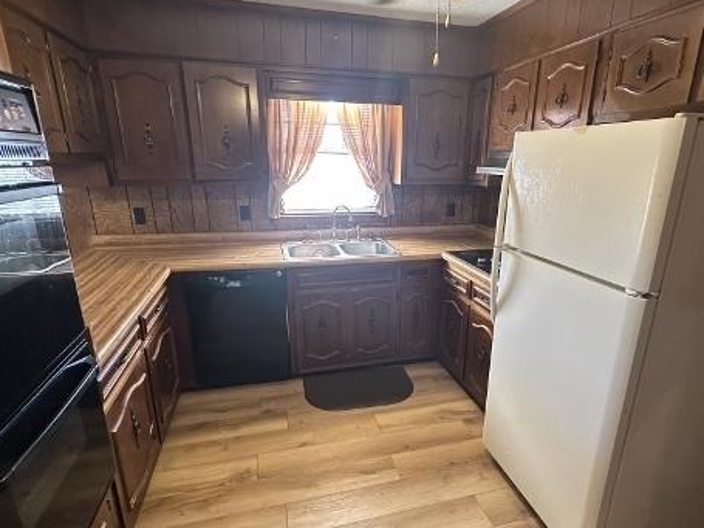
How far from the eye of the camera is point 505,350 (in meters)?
1.82

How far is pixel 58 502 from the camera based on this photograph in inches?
42.1

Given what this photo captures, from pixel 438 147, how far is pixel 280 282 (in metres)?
1.50

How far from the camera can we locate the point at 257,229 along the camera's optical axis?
3057mm

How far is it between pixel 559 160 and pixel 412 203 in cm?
186

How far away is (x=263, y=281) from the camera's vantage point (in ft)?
8.47

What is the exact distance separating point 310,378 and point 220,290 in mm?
875

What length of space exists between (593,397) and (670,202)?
2.20ft

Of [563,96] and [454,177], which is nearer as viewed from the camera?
[563,96]

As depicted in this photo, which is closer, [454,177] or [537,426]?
[537,426]

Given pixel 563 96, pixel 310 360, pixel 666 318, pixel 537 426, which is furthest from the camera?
pixel 310 360

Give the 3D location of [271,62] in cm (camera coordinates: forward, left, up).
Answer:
(259, 49, 125)

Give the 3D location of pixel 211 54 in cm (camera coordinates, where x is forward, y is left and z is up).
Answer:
(251, 83, 124)

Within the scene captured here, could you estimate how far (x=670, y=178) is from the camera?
3.42 ft

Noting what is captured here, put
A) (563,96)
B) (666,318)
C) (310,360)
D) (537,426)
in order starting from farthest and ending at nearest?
(310,360), (563,96), (537,426), (666,318)

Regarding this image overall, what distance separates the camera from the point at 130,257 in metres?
2.64

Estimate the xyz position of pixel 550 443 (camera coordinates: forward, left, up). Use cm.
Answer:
(152, -80, -72)

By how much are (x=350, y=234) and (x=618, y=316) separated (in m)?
2.15

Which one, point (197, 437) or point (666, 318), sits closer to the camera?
point (666, 318)

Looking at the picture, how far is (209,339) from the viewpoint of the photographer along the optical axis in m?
2.63

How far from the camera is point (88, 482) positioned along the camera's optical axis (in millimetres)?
1228

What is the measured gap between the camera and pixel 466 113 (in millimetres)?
2901

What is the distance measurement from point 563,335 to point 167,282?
2136mm
